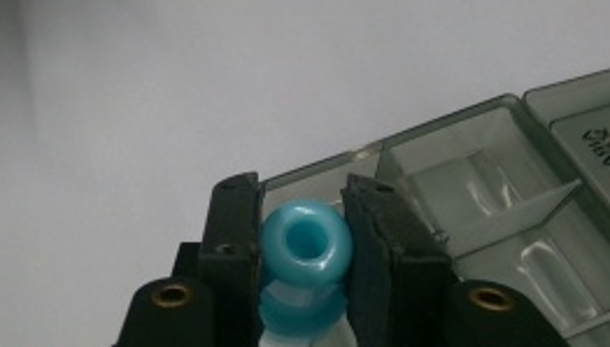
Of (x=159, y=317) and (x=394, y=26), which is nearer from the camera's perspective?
(x=159, y=317)

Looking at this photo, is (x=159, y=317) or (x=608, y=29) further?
(x=608, y=29)

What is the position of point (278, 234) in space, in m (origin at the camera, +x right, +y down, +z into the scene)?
(-0.005, 0.011, 0.090)

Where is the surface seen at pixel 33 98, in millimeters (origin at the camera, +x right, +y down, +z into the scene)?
(-163, -45, 287)

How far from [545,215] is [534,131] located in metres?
0.037

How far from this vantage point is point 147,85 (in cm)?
29.3

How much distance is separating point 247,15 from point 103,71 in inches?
3.83

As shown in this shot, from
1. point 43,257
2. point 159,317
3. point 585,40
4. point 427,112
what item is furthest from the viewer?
point 585,40

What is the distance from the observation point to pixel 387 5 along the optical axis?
324 mm

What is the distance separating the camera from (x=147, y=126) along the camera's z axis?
279mm

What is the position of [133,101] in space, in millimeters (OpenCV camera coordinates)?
(-100, -42, 287)

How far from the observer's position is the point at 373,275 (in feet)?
0.264

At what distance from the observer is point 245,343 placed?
74 mm

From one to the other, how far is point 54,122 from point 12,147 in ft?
0.089

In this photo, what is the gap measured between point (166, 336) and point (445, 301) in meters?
0.039

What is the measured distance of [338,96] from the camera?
0.289m

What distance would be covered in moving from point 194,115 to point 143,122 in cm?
3.0

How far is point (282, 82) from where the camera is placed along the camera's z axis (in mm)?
294

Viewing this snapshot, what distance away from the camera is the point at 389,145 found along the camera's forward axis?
22.8 centimetres

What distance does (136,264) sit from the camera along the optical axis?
0.782 feet

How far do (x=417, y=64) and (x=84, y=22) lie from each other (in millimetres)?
213

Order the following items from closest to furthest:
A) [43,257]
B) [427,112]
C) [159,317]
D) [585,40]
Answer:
[159,317] < [43,257] < [427,112] < [585,40]

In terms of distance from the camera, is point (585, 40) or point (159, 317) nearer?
point (159, 317)
